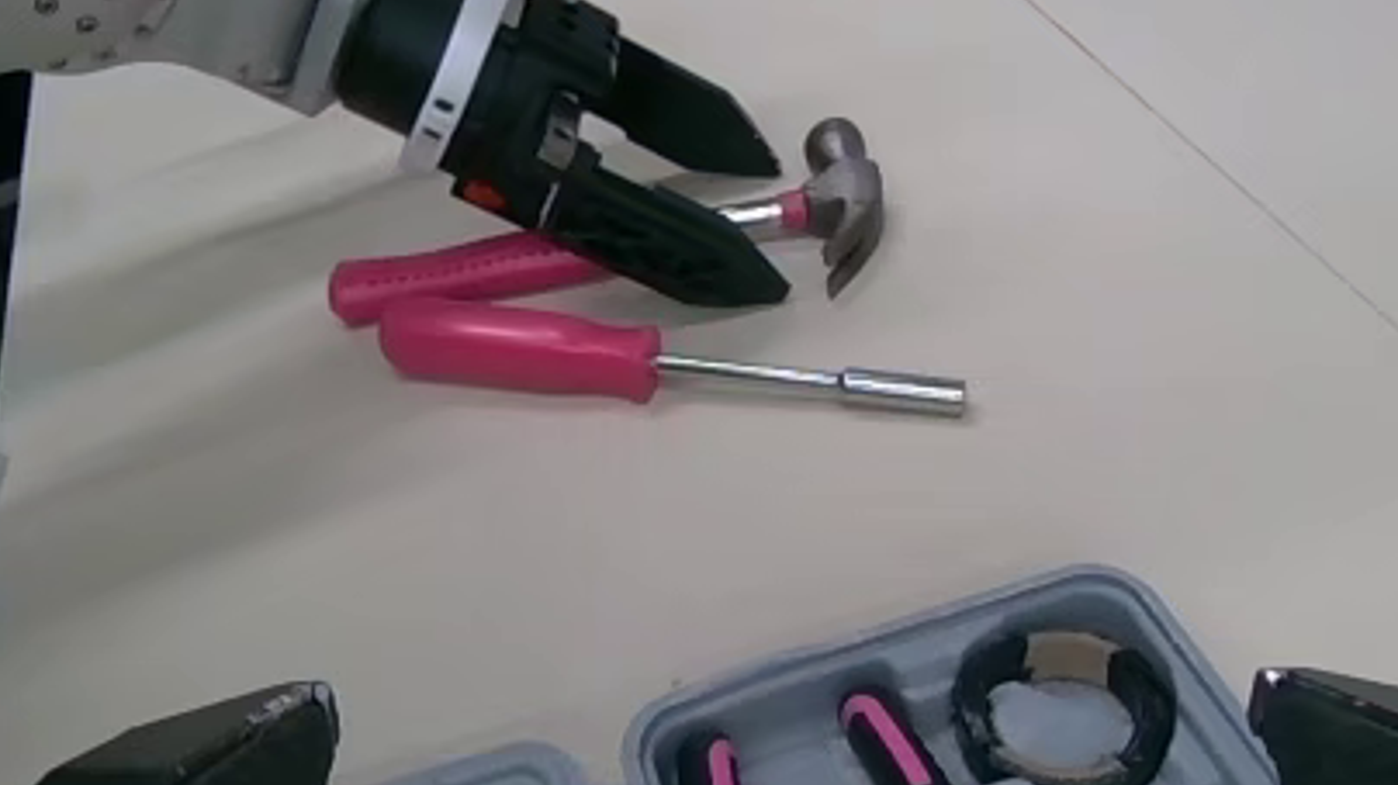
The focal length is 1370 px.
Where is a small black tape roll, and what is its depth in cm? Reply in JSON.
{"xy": [1060, 655], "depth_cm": 29.2}
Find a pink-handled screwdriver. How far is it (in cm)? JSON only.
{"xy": [468, 344], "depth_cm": 39.4}
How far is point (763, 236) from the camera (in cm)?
43.2
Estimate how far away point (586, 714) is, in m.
0.31
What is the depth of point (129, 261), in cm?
48.6
